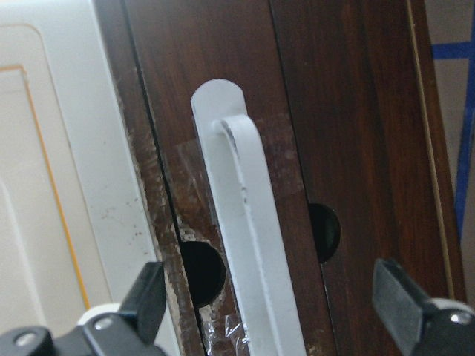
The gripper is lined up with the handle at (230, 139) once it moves 0.7 inches left and 2.1 inches up.
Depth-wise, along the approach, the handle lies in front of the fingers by 0.5 inches.
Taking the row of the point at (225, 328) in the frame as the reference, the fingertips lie above it.
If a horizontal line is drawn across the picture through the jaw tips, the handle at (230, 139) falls above it.
